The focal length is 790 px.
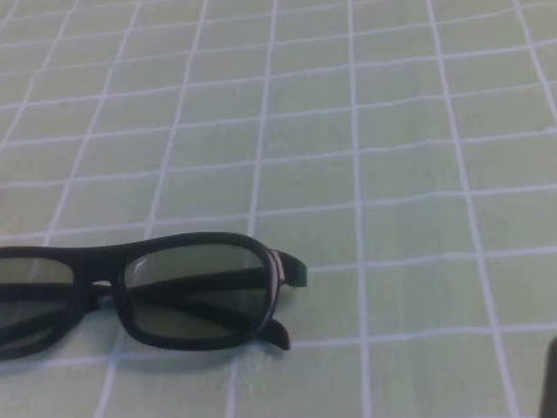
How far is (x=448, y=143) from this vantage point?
387 mm

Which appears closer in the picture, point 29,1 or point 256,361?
point 256,361

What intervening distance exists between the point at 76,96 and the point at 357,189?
202 mm

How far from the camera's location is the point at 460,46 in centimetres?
45.5

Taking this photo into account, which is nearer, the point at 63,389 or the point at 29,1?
the point at 63,389

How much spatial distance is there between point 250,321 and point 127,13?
32.9 cm

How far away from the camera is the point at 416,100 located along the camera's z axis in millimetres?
421

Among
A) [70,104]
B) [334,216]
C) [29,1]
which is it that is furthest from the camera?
[29,1]

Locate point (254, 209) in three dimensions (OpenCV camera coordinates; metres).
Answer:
(-0.011, 0.000, 0.374)

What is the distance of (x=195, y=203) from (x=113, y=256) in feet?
0.213

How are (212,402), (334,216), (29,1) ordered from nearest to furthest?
(212,402), (334,216), (29,1)

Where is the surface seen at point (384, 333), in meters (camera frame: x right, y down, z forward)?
(0.041, 0.048, 0.301)

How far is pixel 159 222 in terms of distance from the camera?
14.89 inches

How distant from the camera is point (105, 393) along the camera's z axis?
0.302 m

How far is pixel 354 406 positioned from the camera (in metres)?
0.277

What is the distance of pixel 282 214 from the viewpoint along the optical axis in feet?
1.206

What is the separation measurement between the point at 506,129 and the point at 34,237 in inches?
9.19

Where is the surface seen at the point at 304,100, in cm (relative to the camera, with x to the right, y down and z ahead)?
(1.4, -6.0, 43.9)

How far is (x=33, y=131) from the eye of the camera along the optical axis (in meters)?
0.462

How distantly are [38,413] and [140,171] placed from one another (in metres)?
0.150

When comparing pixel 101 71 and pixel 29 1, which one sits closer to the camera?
pixel 101 71

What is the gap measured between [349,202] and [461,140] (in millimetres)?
68

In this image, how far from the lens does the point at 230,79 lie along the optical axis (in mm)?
470
